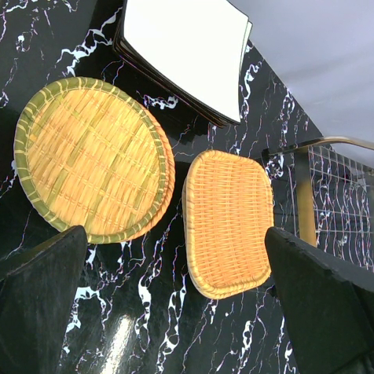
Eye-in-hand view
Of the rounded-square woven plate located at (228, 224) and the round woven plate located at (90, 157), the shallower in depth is the round woven plate.
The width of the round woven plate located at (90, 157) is 0.190 meters.
